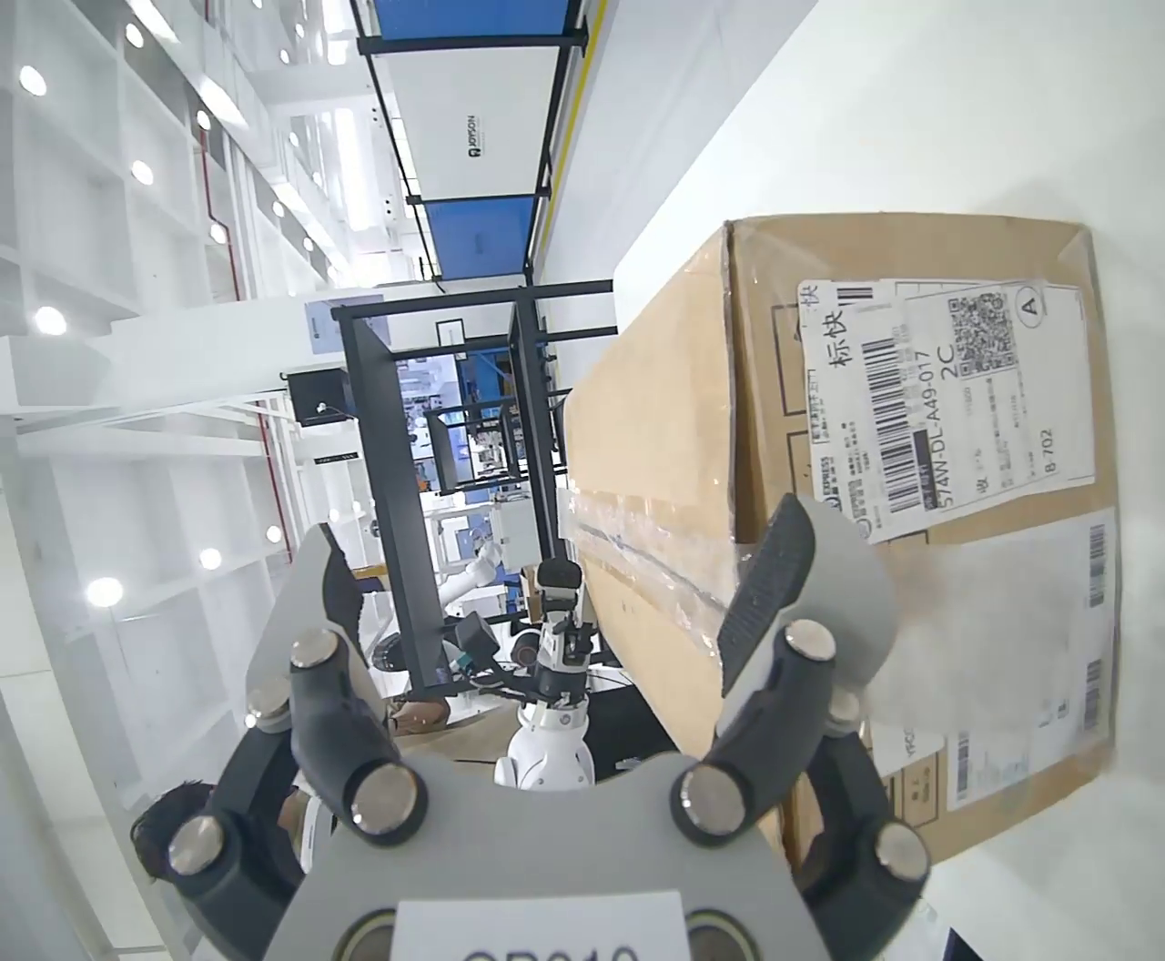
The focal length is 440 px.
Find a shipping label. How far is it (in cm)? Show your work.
Location: (947, 401)
Edges: (939, 280), (959, 518)
Size in pixels = √((959 - 939)² + (518 - 280)²) = 239 px
True size ≈ 8.2 cm
Distance from the camera = focal length × true size / size in pixels = 440 × 8.2 / 239 = 15.1 cm
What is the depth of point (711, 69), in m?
1.342
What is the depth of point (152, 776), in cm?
313.3
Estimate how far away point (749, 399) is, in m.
0.136
